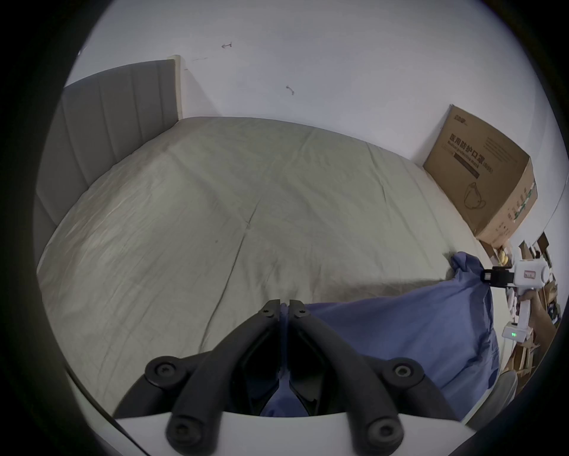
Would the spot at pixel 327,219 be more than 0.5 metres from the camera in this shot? No
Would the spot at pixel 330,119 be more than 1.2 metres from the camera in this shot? No
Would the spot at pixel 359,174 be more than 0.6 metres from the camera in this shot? No
